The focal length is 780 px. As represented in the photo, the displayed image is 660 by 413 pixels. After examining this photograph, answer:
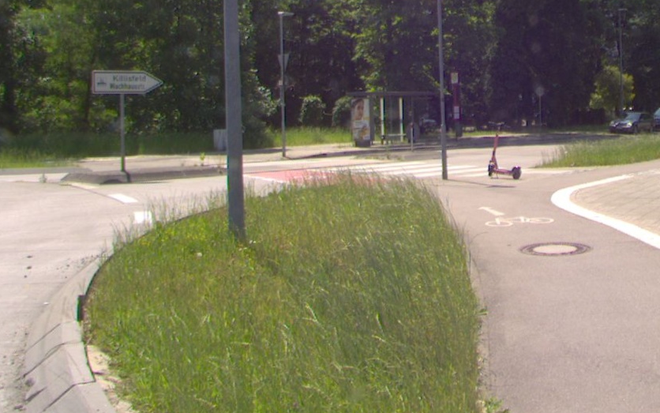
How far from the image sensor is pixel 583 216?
1007cm

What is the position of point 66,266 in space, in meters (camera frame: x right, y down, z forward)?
(-2.48, 0.52, 8.22)

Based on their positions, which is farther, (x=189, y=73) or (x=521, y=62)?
(x=521, y=62)

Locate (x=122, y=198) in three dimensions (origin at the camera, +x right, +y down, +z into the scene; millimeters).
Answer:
(-3630, -189, 14945)

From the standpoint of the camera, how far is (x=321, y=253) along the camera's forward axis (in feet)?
27.5

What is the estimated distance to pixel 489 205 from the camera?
1190cm

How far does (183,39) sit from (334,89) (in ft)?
76.4

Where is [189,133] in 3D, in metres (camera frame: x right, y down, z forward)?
(-5.73, -3.00, 33.81)

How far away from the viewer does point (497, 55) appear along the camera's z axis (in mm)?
49129

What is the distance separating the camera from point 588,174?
1680 cm

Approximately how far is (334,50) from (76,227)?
45.4 metres

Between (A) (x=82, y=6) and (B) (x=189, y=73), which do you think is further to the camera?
(A) (x=82, y=6)

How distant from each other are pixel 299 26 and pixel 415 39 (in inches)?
586

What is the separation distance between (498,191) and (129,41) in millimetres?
32073

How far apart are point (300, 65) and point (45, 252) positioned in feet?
176

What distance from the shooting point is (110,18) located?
36.7m

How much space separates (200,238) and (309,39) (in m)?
48.5

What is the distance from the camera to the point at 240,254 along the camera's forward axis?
8026 millimetres

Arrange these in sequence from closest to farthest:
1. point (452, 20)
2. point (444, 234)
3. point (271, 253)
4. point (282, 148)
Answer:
point (444, 234)
point (271, 253)
point (282, 148)
point (452, 20)

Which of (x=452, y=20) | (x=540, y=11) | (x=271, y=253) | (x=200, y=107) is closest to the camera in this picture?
(x=271, y=253)

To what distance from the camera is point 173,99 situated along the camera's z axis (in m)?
36.7

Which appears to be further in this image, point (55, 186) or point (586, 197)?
point (55, 186)

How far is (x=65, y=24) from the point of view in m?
41.0
